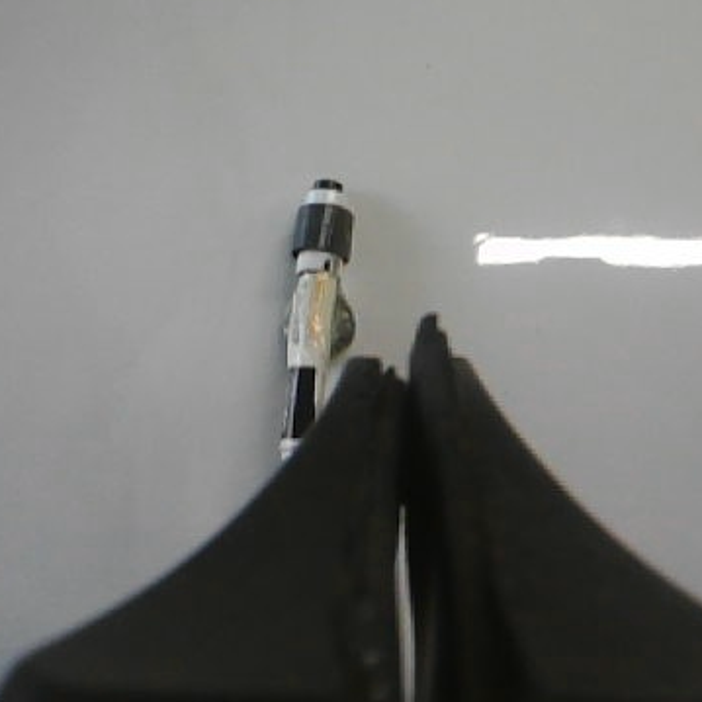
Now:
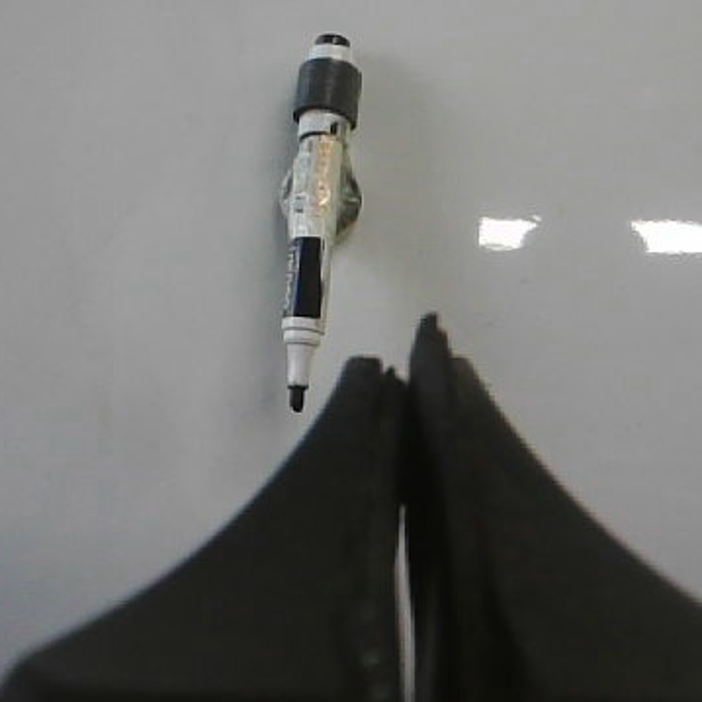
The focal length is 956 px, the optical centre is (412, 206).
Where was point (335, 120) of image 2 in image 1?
[328, 258]
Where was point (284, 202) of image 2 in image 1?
[283, 330]
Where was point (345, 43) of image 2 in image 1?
[338, 188]
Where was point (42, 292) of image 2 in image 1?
[66, 413]
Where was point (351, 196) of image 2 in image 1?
[344, 322]
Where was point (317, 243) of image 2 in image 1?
[312, 372]
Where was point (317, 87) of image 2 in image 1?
[313, 230]
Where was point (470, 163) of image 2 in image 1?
[451, 292]
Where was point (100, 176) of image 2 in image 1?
[118, 306]
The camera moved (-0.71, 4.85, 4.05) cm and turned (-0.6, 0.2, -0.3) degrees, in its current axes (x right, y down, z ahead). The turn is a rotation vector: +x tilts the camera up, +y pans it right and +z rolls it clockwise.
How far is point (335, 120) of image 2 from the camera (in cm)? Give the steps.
Match in image 1: (328, 258)
Lens distortion: small
Corrected for the turn = (328, 258) rotated by (0.6, -0.2, 0.3) degrees = (324, 248)
Disparity in y = 248 − 120 = 128 px
Pixels from centre = 248 − 206 = 42 px
Depth = (focal length × move down − pixels from centre × move ahead) ÷ disparity = (956 × 4.85 − 42 × 4.05) ÷ 128 = (4636.6 − 170.1) ÷ 128 = 4466.5 ÷ 128 = 34.9 cm
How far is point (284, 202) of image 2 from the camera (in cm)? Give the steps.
Match in image 1: (283, 330)
Lens distortion: small
Corrected for the turn = (283, 330) rotated by (0.6, -0.2, 0.3) degrees = (279, 319)
Disparity in y = 319 − 202 = 117 px
Pixels from centre = 319 − 206 = 113 px
Depth = (focal length × move down − pixels from centre × move ahead) ÷ disparity = (956 × 4.85 − 113 × 4.05) ÷ 117 = (4636.6 − 457.65) ÷ 117 = 4178.95 ÷ 117 = 35.7 cm
